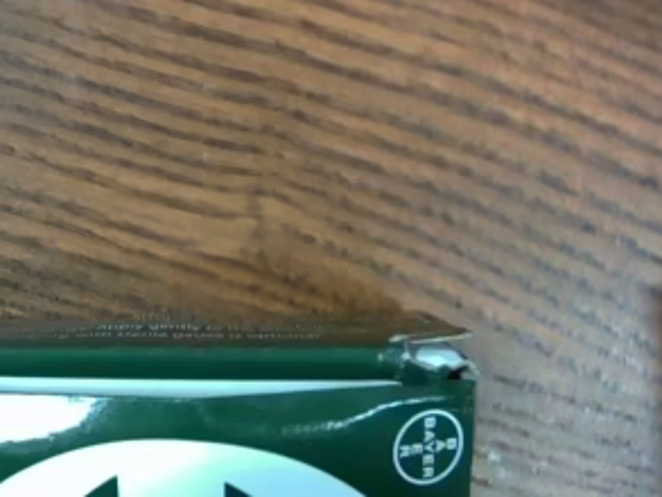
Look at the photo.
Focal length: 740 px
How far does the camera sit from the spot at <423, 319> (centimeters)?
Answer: 9.9
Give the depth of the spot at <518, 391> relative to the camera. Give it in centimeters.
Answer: 10.2
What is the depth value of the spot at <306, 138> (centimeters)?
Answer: 9.5
